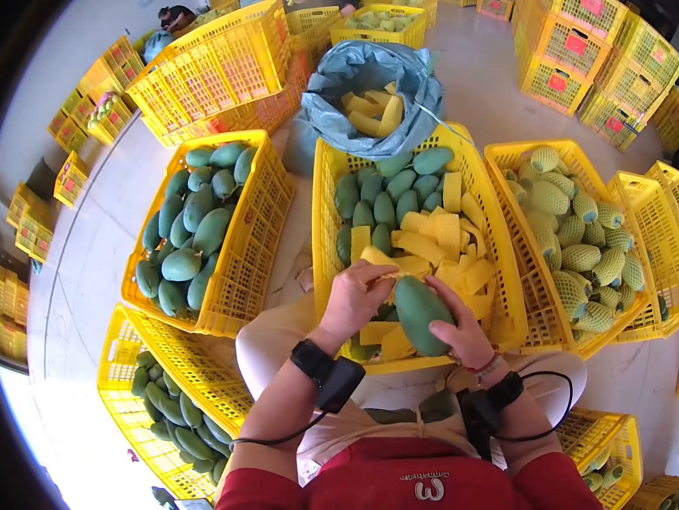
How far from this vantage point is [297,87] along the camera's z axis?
112.2 cm

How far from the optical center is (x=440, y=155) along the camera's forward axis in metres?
0.691

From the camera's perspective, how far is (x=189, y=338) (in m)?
0.815

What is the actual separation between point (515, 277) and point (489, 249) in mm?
125

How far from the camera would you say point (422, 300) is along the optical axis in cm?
31.4

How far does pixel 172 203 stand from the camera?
2.294ft

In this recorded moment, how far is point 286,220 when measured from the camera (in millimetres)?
930

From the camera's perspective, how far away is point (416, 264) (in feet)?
1.932

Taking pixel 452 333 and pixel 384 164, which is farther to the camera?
pixel 384 164

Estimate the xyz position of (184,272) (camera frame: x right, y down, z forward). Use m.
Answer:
(-0.369, 0.039, 0.535)

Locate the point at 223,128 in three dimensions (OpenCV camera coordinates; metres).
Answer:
(-0.491, -0.505, 0.896)

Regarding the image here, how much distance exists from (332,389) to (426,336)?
5.33 inches

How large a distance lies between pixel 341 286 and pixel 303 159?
679mm

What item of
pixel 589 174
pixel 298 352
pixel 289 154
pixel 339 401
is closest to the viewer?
pixel 339 401

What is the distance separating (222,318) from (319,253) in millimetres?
314

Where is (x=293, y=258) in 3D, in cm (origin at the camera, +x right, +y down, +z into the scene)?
(-15.9, 1.3, 90.2)

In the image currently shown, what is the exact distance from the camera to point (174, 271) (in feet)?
1.739

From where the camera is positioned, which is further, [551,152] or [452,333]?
[551,152]

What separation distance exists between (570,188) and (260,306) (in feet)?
3.415

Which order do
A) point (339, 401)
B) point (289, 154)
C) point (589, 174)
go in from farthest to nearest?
point (289, 154), point (589, 174), point (339, 401)

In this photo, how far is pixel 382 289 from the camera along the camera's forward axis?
33.6 cm

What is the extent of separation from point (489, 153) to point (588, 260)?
0.396 metres
